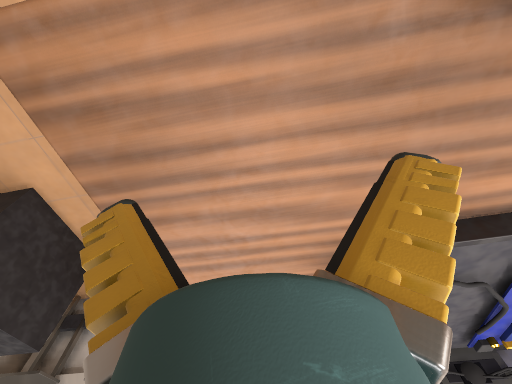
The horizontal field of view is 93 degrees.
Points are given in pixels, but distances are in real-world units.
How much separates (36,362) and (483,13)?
2380 mm

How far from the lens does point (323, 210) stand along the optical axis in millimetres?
435

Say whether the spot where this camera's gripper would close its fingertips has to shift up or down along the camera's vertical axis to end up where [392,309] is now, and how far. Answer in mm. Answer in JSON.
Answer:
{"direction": "down", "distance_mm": 19}

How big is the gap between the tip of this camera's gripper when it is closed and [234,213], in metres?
0.324

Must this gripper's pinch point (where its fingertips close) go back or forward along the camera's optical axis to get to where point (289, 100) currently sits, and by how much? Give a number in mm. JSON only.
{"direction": "forward", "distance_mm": 204}

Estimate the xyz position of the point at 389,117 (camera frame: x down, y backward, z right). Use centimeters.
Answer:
(-10.3, -33.6, 18.5)

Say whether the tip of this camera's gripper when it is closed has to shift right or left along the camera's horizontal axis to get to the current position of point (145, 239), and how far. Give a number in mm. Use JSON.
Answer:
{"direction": "left", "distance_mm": 43}

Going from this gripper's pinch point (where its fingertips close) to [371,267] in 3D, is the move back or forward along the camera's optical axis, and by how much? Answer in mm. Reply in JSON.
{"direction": "back", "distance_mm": 57}

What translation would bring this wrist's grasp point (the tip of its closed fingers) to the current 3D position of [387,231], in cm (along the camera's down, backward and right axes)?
(0.6, 4.9, 3.5)

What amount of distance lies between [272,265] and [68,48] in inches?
18.89

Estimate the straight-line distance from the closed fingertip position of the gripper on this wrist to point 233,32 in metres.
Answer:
0.248

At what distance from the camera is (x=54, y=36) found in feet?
0.915

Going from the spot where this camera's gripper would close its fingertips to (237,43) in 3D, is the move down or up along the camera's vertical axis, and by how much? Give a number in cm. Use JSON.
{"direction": "up", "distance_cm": 17.9}

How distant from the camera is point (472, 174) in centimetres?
39.2

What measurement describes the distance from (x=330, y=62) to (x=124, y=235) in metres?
0.303

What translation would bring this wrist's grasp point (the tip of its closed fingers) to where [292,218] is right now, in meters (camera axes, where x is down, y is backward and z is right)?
(0.043, -0.327, 0.064)

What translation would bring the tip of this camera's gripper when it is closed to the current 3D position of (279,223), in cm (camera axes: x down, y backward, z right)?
(5.3, -33.5, 4.1)

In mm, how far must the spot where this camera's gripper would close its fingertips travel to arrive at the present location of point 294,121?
249

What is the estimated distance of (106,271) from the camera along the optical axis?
0.077 m

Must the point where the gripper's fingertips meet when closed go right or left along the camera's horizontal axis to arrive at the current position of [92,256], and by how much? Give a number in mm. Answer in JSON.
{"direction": "left", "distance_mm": 59}
